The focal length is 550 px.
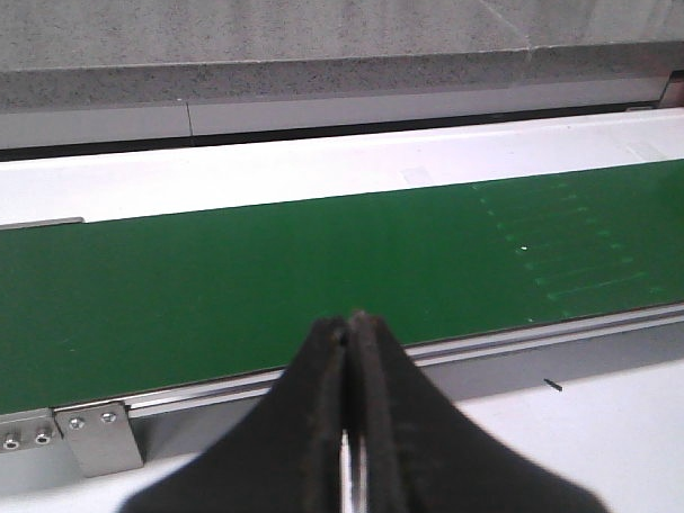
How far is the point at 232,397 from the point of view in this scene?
12.58 inches

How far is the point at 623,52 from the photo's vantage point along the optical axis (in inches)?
24.27

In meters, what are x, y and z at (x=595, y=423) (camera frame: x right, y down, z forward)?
(0.169, 0.111, 0.377)

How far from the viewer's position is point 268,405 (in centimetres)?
8.2

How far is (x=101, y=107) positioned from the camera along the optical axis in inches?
21.34

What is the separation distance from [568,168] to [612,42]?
0.511 feet

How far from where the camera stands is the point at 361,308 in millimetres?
353

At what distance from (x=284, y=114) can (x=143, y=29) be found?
0.17 m

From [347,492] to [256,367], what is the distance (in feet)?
0.41

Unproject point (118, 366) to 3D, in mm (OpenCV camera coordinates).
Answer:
(-124, 61, 314)

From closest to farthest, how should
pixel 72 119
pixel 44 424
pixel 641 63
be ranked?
1. pixel 44 424
2. pixel 72 119
3. pixel 641 63

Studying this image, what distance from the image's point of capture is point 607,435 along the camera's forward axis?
371 millimetres

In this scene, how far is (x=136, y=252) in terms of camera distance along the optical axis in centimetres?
38.0

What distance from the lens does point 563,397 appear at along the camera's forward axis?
393 mm

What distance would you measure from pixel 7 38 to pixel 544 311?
1.841 ft

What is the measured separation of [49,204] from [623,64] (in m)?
0.63

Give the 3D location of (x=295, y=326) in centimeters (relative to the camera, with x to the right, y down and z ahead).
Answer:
(-2.8, 4.3, 34.0)

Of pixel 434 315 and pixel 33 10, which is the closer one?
pixel 434 315

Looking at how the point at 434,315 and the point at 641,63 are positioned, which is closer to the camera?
the point at 434,315

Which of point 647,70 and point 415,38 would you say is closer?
point 415,38

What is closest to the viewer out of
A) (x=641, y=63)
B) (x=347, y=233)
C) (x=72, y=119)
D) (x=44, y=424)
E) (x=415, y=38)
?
(x=44, y=424)

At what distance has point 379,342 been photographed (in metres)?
0.10

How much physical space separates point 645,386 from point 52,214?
19.85 inches
